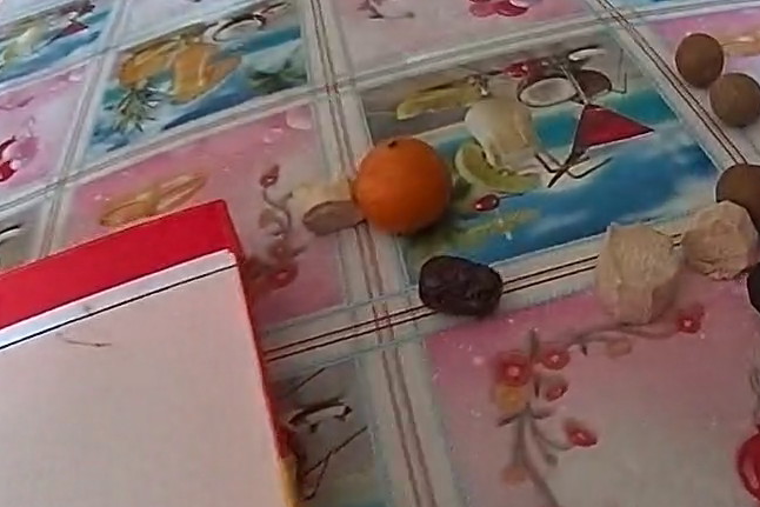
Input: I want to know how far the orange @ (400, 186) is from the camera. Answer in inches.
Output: 9.2 inches
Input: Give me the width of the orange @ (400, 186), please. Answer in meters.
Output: 0.033 meters
